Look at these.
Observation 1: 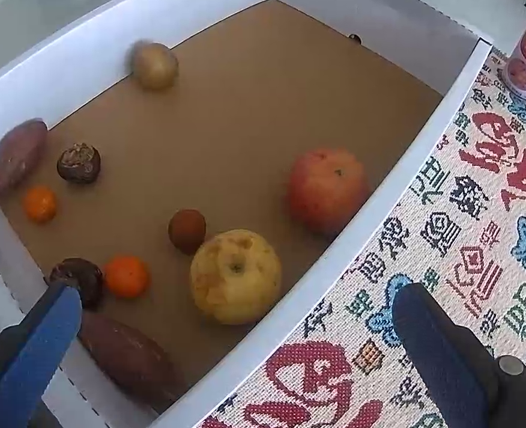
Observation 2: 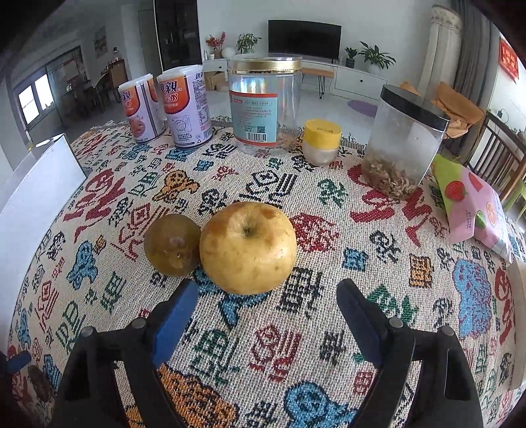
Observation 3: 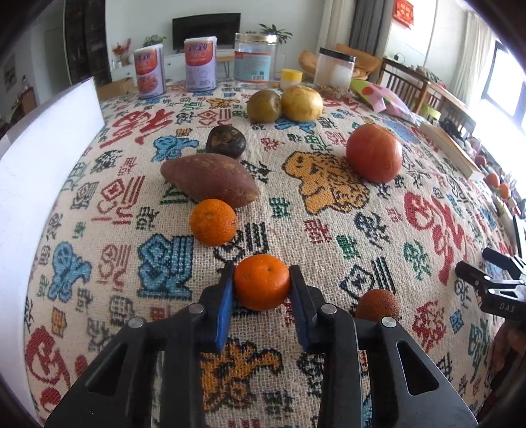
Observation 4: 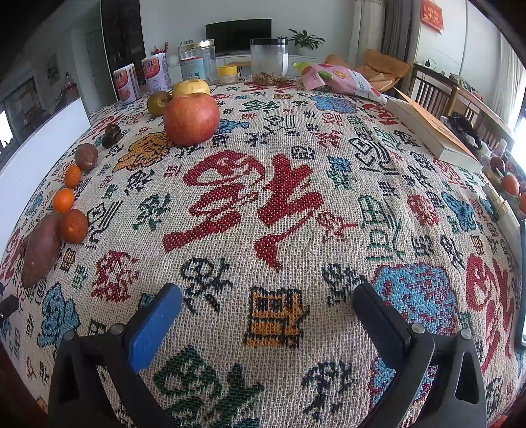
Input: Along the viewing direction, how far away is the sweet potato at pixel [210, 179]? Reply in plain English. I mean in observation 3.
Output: The sweet potato at pixel [210, 179] appears at a camera distance of 13.6cm.
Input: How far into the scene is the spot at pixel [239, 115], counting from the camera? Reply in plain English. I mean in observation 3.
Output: From the lens, the spot at pixel [239, 115] is about 26.4cm away.
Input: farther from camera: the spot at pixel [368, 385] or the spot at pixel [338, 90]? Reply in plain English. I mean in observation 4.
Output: Of the spot at pixel [368, 385] and the spot at pixel [338, 90], the one with the larger depth is the spot at pixel [338, 90].
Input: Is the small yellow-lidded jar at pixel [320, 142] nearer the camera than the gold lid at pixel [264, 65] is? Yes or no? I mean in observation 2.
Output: no
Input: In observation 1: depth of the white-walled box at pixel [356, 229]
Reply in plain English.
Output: The camera sees the white-walled box at pixel [356, 229] at a depth of 20.1cm.
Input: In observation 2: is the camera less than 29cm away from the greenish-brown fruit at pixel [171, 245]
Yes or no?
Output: yes
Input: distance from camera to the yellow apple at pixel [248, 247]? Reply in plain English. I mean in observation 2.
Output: The yellow apple at pixel [248, 247] has a depth from the camera of 11.3cm.
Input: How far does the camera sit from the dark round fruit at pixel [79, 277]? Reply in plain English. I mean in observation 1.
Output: The range from the camera to the dark round fruit at pixel [79, 277] is 24.3cm.
